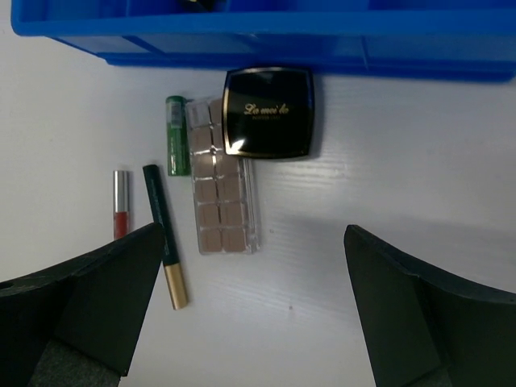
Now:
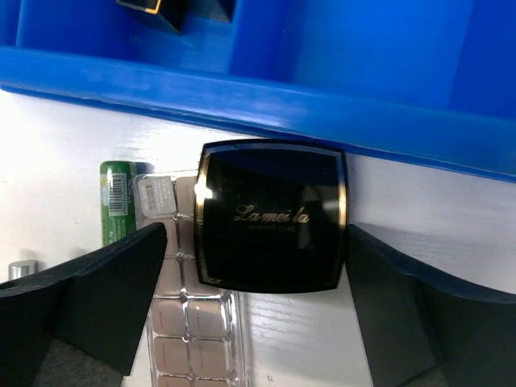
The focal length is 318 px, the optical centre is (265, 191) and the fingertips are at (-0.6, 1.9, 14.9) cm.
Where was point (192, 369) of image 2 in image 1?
[221, 224]
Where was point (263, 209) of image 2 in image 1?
[261, 106]
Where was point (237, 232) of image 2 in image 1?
[246, 121]
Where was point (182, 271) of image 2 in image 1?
[214, 159]
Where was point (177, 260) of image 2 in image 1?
[212, 153]
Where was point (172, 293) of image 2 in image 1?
[208, 175]
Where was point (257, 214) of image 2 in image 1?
[258, 110]
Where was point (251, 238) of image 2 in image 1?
[255, 124]
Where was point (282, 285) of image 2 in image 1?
[274, 152]
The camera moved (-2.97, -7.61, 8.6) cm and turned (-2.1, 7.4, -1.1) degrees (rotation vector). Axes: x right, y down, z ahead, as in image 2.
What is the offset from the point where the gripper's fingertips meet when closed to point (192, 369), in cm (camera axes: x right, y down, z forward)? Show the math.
Match in image 1: (221, 224)
Lens distortion: small
With the camera's turn undone = (221, 224) rotated by (2.1, -7.4, 1.1) degrees = (178, 212)
Disparity in y = 212 − 369 = -157 px
Pixels from centre = 212 − 191 = 21 px
Depth = (focal length × move down − pixels from centre × move ahead) ÷ disparity = (318 × (-7.61) − 21 × 8.6) ÷ (-157) = (-2419.98 − 180.6) ÷ (-157) = -2600.58 ÷ (-157) = 16.6 cm
Right of the camera = (x − centre x) × depth ÷ focal length = (192 − 265) × 16.6 ÷ 318 = -3.8 cm
Down from the camera = (y − centre y) × depth ÷ focal length = (369 − 191) × 16.6 ÷ 318 = 9.3 cm
From the fingertips = (right, down, depth) − fingertips = (-3.8, 9.3, 16.6) − (-0.6, 1.9, 14.9) = (-3.2, 7.4, 1.7) cm
Between the fingers? no
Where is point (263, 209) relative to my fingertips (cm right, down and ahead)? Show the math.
Match in image 1: (261, 106)
Lens distortion: small
With the camera's turn undone = (261, 106) rotated by (2.1, -7.4, 1.1) degrees = (221, 92)
Disparity in y = 92 − 209 = -117 px
Pixels from centre = 92 − 191 = -99 px
Depth = (focal length × move down − pixels from centre × move ahead) ÷ disparity = (318 × (-7.61) − (-99) × 8.6) ÷ (-117) = (-2419.98 − (-851.4)) ÷ (-117) = -1568.58 ÷ (-117) = 13.4 cm
Right of the camera = (x − centre x) × depth ÷ focal length = (263 − 265) × 13.4 ÷ 318 = -0.1 cm
Down from the camera = (y − centre y) × depth ÷ focal length = (209 − 191) × 13.4 ÷ 318 = 0.8 cm
From the fingertips = (right, down, depth) − fingertips = (-0.1, 0.8, 13.4) − (-0.6, 1.9, 14.9) = (0.5, -1.1, -1.5) cm
Between the fingers? no
